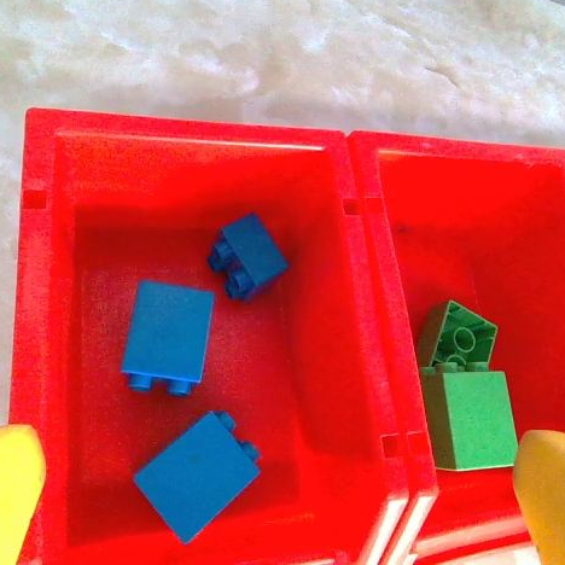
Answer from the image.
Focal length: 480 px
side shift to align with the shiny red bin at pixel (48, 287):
left by 7.0cm
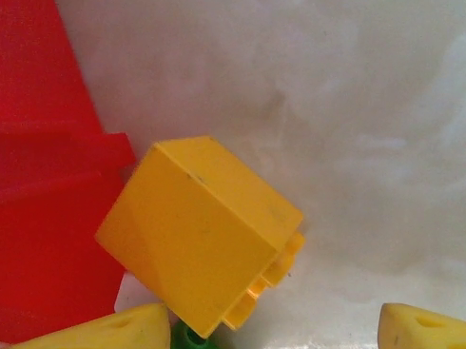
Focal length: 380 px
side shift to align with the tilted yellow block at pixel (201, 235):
left by 1.7cm
